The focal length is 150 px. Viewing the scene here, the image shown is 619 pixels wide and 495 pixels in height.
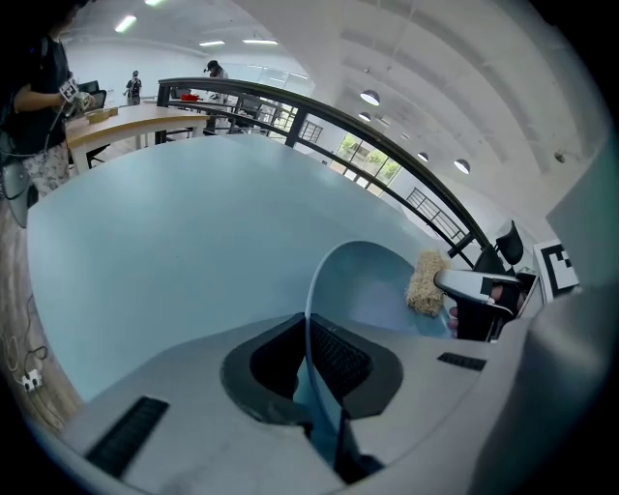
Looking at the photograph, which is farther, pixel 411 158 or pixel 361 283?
pixel 411 158

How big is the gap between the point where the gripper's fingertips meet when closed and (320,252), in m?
0.09

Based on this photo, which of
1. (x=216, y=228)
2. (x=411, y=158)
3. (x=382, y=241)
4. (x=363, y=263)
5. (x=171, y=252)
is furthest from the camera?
(x=411, y=158)

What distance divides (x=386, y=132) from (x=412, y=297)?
23.214 feet

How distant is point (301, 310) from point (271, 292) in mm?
33

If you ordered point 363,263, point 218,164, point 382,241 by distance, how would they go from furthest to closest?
point 382,241, point 218,164, point 363,263

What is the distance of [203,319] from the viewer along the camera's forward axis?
0.09 meters

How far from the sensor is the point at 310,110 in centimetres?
62.7

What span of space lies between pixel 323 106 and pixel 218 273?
0.90 metres

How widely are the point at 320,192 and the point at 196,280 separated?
312mm

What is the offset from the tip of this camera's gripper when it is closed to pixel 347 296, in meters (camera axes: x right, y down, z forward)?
(0.038, 0.008, 0.042)

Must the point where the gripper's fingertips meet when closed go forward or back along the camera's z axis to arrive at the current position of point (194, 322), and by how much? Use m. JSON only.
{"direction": "back", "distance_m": 0.027}

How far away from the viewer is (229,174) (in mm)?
238

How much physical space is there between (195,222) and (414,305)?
30.2 centimetres

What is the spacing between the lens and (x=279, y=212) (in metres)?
0.22

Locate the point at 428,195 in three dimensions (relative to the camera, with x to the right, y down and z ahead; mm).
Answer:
(5036, -1878, 4791)

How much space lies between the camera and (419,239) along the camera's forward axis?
0.49m

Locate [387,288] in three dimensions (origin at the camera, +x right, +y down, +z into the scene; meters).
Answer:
(0.113, 0.066, 0.182)

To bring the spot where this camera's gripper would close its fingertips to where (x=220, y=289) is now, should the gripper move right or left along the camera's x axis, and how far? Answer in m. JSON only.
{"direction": "left", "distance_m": 0.080}

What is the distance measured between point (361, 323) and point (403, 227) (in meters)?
0.47

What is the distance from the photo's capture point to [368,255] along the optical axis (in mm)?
186

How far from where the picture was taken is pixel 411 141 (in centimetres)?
443.2

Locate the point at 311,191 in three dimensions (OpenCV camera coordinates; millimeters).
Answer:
(13, -114, 324)

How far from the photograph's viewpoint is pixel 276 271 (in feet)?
0.48

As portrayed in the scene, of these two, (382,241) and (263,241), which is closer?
(263,241)

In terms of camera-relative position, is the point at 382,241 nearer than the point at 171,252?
No

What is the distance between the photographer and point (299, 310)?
127mm
